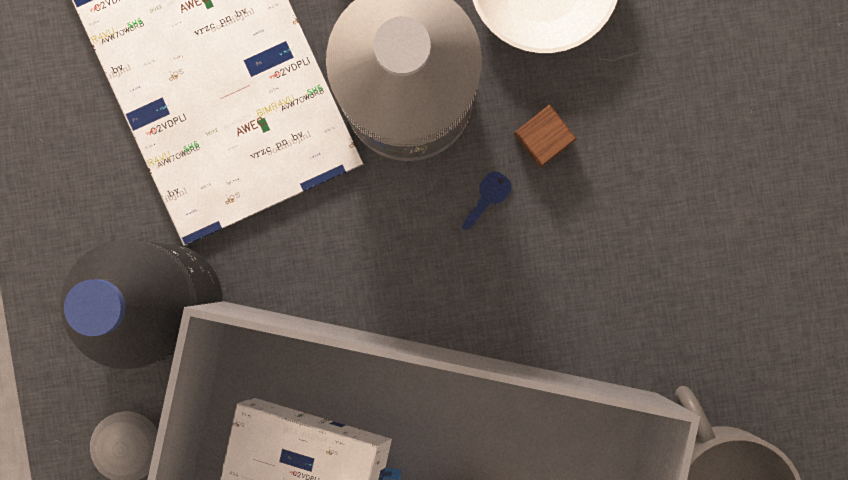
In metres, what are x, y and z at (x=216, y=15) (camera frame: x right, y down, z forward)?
(-0.140, -0.151, 1.357)

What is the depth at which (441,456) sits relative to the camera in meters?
1.359

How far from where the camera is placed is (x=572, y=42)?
4.372 ft

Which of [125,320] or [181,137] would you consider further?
[181,137]

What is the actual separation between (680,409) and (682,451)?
3.3 cm

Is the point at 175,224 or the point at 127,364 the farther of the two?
the point at 175,224

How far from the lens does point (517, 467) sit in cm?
135.9

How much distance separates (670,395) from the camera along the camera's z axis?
1.362m

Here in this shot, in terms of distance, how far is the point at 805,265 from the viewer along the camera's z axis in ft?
4.473

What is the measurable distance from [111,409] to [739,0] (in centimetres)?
50.9

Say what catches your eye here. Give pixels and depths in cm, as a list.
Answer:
- key [488,196]: 136.1 cm
- bottle [405,74]: 106.3 cm

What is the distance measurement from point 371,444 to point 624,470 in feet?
0.741

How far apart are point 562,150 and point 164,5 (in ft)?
0.937

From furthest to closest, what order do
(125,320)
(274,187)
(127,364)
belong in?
(274,187)
(127,364)
(125,320)

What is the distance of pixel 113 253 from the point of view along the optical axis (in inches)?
45.67

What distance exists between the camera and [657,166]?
136.5 centimetres

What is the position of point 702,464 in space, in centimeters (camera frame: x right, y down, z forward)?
(18.8, 15.2, 135.7)

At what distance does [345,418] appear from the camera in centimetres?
136.0
